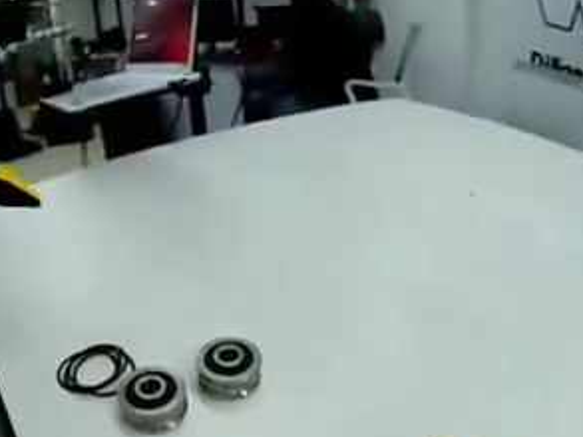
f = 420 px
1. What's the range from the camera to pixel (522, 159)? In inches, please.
around 29.7 inches
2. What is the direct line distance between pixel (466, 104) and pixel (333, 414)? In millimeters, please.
around 2295 millimeters
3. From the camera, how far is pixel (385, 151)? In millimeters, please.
around 719 millimeters
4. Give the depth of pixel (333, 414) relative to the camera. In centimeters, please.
around 23.8 centimeters
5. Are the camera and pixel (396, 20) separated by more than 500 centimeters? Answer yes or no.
no
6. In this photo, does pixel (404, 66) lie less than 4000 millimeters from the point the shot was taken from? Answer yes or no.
yes
